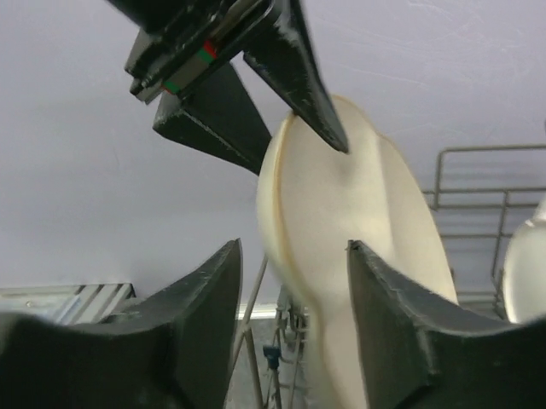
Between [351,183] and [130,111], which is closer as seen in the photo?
[351,183]

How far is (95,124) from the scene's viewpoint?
482mm

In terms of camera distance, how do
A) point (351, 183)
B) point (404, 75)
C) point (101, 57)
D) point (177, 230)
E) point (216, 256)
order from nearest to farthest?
point (216, 256), point (351, 183), point (404, 75), point (101, 57), point (177, 230)

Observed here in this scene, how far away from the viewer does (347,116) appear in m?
0.212

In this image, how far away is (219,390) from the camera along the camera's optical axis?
0.338 feet

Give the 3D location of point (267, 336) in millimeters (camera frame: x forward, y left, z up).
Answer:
(446, 6, -161)

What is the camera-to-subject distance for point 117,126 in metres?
0.480

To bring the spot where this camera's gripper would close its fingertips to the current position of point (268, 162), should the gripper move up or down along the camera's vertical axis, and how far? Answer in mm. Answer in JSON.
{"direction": "up", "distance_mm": 35}

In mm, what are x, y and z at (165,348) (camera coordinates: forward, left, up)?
(63, 18, -24)

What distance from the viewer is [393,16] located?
390mm

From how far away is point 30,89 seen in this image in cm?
47.1

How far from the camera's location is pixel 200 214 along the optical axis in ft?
1.707

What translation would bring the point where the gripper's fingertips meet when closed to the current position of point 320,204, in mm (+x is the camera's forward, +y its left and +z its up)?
(19, -13, 17)

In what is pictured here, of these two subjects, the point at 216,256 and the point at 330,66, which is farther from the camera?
the point at 330,66

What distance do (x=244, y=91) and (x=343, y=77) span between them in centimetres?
24.8

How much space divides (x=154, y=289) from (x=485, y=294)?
1.573 ft

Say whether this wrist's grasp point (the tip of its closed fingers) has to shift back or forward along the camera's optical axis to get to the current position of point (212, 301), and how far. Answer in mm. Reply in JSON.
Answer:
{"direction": "back", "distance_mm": 55}

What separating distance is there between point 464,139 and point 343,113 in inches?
11.77

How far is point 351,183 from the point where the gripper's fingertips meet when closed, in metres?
0.060

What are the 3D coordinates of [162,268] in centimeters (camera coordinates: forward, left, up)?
(56.8, 16.5, -9.7)

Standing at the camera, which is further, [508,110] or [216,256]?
[508,110]

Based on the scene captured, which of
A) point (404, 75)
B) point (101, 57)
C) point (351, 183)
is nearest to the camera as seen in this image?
point (351, 183)

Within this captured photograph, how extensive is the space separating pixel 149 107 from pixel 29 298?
350 millimetres

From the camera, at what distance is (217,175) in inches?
19.38

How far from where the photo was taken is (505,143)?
43.1cm

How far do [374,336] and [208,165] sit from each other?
0.418 metres

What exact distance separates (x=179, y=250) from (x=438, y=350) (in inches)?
20.65
